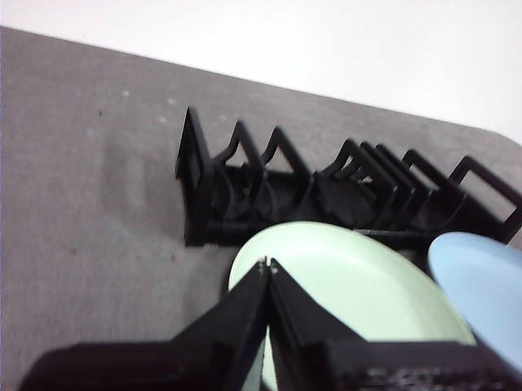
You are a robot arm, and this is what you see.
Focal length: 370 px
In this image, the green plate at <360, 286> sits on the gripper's right.
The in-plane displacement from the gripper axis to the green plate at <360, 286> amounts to 8.6 centimeters to the right and 12.8 centimeters down.
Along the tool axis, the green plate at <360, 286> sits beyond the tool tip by 17.8 centimeters.
